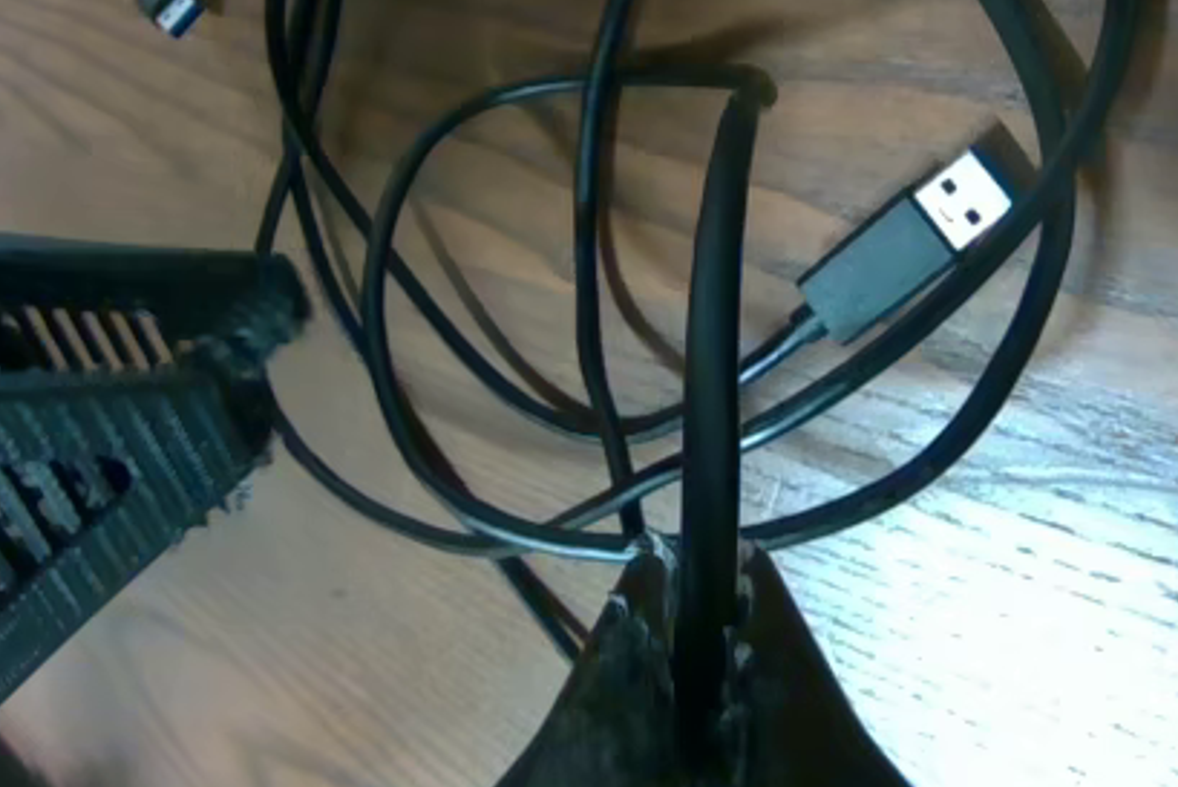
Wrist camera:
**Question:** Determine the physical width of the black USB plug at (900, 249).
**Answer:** Approx. 1.4 cm

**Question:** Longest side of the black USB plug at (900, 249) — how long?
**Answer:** Approx. 3.9 cm

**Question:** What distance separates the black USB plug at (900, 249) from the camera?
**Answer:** Approx. 15.5 cm

